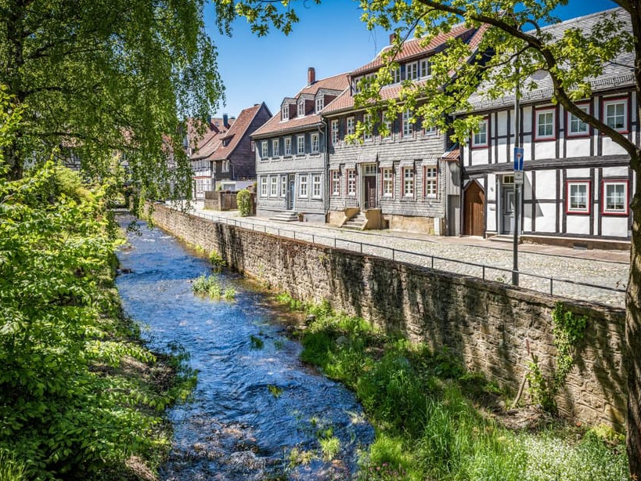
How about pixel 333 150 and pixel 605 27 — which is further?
pixel 333 150

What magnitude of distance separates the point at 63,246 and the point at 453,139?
5511mm

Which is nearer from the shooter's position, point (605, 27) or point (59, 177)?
point (605, 27)

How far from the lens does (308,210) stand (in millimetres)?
34655

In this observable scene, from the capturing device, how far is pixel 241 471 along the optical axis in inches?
295

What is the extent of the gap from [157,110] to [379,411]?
24.8 feet

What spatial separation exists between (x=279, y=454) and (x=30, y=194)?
510 cm

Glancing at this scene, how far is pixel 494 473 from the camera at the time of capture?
21.1ft

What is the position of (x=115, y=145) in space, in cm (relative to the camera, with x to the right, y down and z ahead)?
(-440, -204, 1134)

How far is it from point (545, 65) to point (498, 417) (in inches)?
211

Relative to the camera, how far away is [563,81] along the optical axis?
683cm

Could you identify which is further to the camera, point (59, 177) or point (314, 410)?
point (59, 177)

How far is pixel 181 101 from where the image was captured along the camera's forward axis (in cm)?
1179

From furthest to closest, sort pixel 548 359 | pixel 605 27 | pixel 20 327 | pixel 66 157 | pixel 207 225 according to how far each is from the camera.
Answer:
pixel 207 225, pixel 66 157, pixel 548 359, pixel 605 27, pixel 20 327

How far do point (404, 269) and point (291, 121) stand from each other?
27.2 metres

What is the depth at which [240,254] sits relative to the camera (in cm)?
2352

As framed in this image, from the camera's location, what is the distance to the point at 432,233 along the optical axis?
25.2 m

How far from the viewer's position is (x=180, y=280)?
21746 millimetres

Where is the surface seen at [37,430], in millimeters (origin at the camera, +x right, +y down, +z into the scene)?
(-2642, 1776, 4945)

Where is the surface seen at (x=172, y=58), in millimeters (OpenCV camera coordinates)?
(-3160, -3890, 11283)

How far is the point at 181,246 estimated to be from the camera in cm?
3326

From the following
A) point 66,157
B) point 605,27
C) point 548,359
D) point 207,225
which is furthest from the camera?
point 207,225

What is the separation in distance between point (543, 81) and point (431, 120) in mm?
14956
